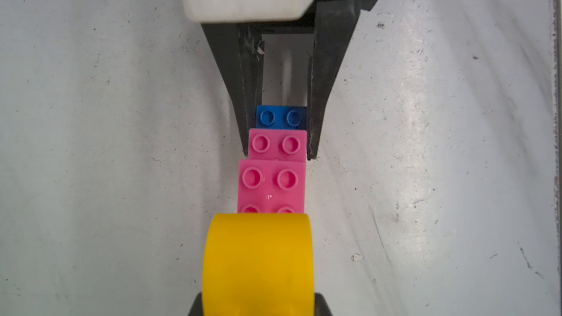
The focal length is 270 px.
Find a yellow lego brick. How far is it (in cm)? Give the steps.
Pixel: (257, 296)
Endpoints: (202, 302), (313, 302)
Size in pixels = 313 - 202 = 111 px
Physical size ≈ 3.0 cm
Distance from the camera = focal length · physical size / size in pixels = 270 · 3.0 / 111 = 7.3 cm
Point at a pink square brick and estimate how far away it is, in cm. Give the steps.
Pixel: (270, 180)
Endpoints: (238, 185), (304, 187)
Size in pixels = √((304 - 238)² + (187 - 185)²) = 66 px
Physical size ≈ 3.1 cm
Distance from the camera = focal length · physical size / size in pixels = 270 · 3.1 / 66 = 12.7 cm
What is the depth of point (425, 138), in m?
0.191
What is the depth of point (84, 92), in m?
0.212
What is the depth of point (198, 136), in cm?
20.4
